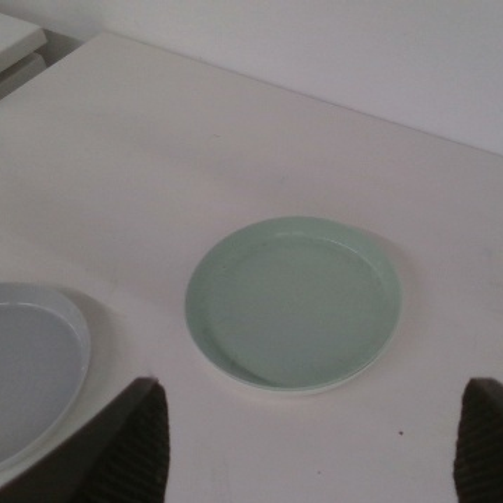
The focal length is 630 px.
[INFO] the pale mint green bowl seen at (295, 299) depth along approach from fingertips: 16 inches
